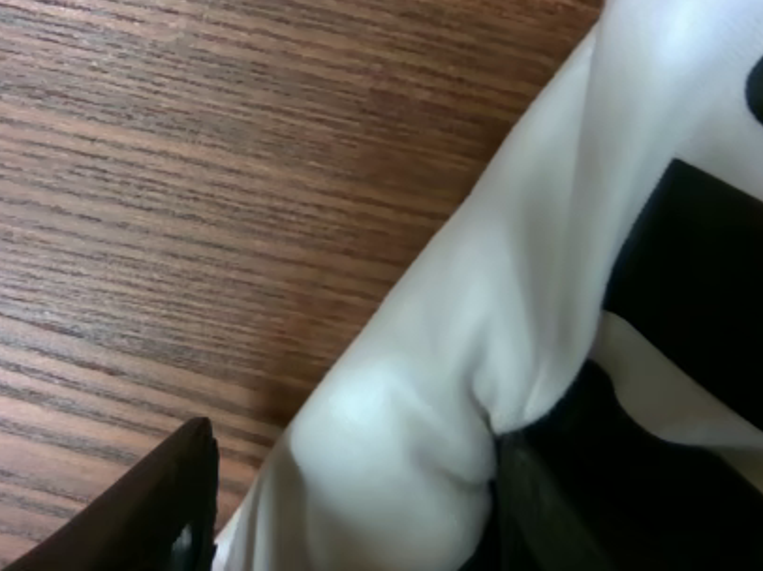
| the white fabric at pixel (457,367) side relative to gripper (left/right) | right |
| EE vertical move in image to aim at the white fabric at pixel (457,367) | up |
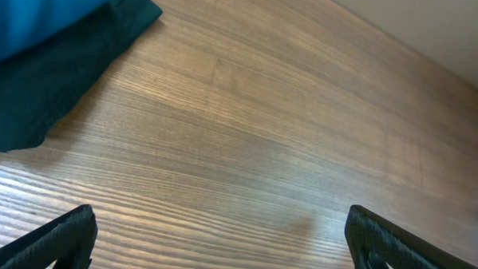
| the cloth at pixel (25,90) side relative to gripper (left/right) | left |
